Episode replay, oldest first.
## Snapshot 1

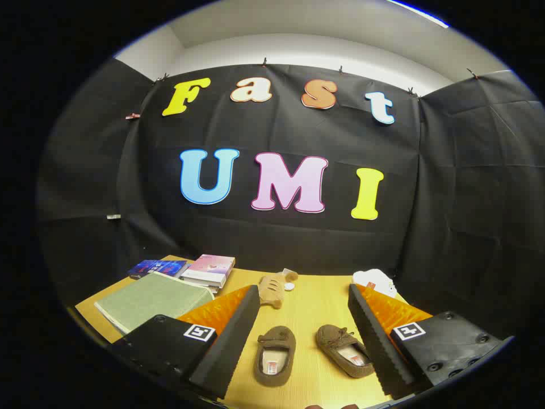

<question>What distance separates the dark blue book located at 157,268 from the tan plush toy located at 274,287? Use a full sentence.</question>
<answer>As the crow flies, the dark blue book located at 157,268 to the tan plush toy located at 274,287 is 52.3 centimetres.</answer>
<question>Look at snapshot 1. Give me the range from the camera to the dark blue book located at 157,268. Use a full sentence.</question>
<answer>From the lens, the dark blue book located at 157,268 is about 66.0 centimetres away.</answer>
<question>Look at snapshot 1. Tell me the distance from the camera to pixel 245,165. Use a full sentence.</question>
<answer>As far as I can tell, pixel 245,165 is 89.9 centimetres from the camera.</answer>
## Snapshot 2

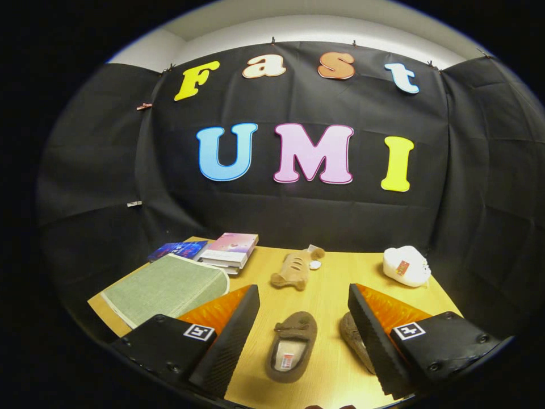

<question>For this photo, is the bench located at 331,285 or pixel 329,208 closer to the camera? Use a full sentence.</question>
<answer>Of the bench located at 331,285 and pixel 329,208, the one in front from the camera's view is the bench located at 331,285.</answer>
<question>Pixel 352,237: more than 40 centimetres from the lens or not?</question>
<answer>Yes.</answer>
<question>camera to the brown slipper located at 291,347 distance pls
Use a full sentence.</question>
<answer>The brown slipper located at 291,347 is at a depth of 25.5 centimetres.</answer>
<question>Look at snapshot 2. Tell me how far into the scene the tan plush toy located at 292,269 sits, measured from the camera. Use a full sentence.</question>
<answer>The camera sees the tan plush toy located at 292,269 at a depth of 54.8 centimetres.</answer>
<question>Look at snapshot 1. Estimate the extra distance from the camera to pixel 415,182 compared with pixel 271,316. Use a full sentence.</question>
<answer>The range offset of pixel 415,182 beyond pixel 271,316 is 35.3 centimetres.</answer>
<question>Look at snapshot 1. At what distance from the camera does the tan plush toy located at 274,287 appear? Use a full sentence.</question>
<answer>The depth at the tan plush toy located at 274,287 is 59.4 centimetres.</answer>
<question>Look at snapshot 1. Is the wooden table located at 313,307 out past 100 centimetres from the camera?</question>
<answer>No.</answer>
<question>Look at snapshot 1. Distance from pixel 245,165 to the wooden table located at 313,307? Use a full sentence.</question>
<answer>The 3D distance between the wooden table located at 313,307 and pixel 245,165 comes to 76.3 centimetres.</answer>
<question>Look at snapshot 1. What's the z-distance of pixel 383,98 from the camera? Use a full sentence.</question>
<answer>The distance between the camera and pixel 383,98 comes out to 82.2 centimetres.</answer>
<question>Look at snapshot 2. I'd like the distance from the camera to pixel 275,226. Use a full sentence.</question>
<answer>Seen from the camera, pixel 275,226 lies at a depth of 90.7 centimetres.</answer>
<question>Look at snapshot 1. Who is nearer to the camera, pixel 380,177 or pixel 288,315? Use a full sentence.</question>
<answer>Looking at pixel 380,177 and pixel 288,315, what sits nearer the lens is pixel 288,315.</answer>
